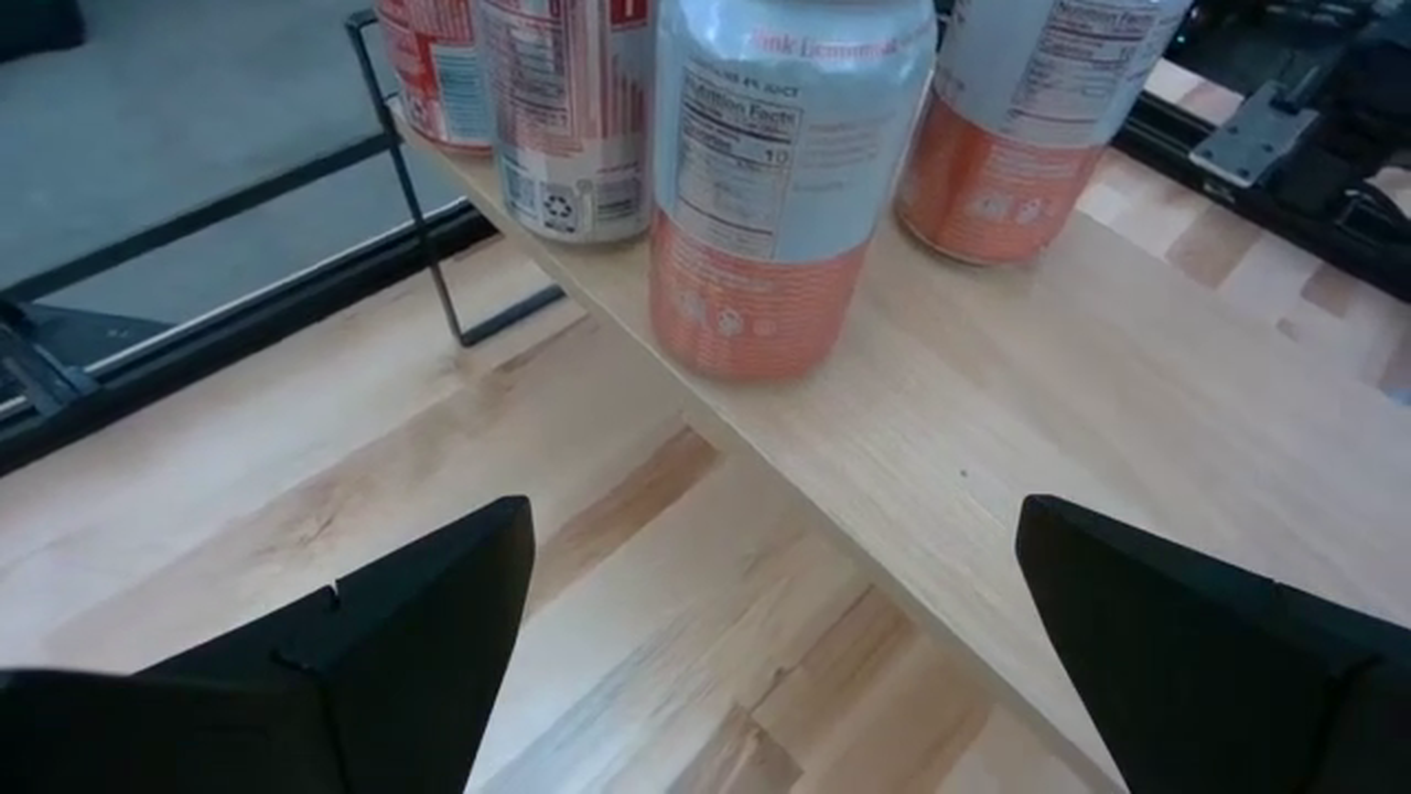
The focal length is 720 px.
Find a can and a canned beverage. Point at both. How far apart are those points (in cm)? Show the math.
Can: at (790, 76), depth ≈ 14.5 cm
Canned beverage: at (569, 45), depth ≈ 19.3 cm
Gap in the image plane ≈ 6.3 cm
Depth gap = 19.3 - 14.5 = 4.8 cm
Straight-line distance = √(gap in the image plane² + depth gap²) = √(6.3² + 4.8²) = 7.9 cm
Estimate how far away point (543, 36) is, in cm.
19.1
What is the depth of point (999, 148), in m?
0.23
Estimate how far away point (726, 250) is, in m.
0.18
